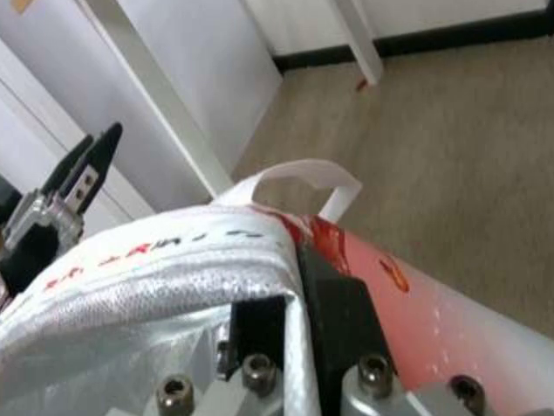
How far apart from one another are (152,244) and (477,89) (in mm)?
1007

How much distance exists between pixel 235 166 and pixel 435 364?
4.505ft

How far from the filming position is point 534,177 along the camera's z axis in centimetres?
80.7

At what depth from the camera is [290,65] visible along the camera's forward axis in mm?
1569

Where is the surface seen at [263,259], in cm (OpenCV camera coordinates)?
(-0.4, 1.1, 12.1)

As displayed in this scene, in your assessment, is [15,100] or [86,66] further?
[86,66]

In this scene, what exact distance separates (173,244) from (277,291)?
4.2 cm

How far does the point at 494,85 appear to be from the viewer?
0.974m

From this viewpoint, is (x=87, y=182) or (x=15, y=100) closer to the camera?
(x=87, y=182)

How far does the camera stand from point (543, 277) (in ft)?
2.316

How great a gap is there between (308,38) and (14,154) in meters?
0.914

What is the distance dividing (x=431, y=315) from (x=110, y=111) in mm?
1263

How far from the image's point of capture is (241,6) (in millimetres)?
1451

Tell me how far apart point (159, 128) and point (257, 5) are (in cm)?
45.7

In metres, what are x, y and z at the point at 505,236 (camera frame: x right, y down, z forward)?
(0.412, 0.040, 0.781)

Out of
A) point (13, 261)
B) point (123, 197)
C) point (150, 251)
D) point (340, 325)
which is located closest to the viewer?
point (340, 325)

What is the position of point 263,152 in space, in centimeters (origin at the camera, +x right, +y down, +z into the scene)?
(-4.9, -13.5, 142.9)

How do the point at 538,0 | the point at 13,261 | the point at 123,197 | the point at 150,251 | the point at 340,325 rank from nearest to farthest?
1. the point at 340,325
2. the point at 150,251
3. the point at 13,261
4. the point at 538,0
5. the point at 123,197

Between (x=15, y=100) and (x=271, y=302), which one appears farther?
(x=15, y=100)

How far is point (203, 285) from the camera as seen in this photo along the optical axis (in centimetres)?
12.2

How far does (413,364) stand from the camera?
0.465 feet

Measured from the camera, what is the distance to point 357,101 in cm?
125.0

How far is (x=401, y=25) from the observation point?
1169 mm
